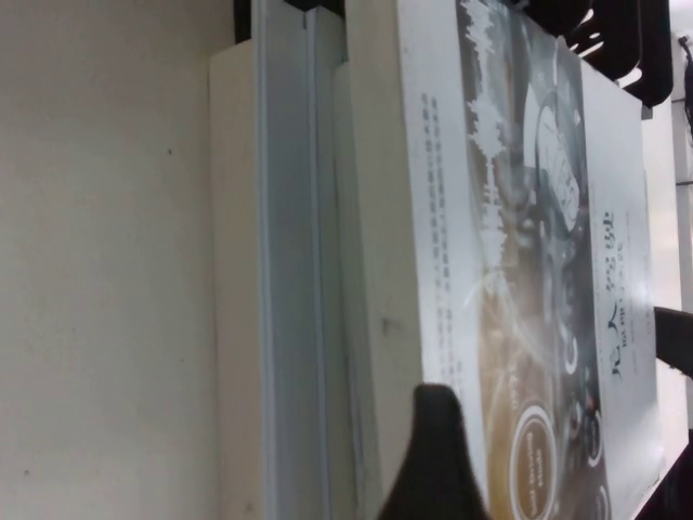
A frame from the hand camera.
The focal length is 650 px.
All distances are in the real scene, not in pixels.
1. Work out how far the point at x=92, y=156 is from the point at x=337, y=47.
Close to 8cm.
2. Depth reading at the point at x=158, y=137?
Roughly 22cm from the viewpoint.
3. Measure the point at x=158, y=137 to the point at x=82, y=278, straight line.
My estimate is 6cm.
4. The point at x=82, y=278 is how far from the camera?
Around 19cm.
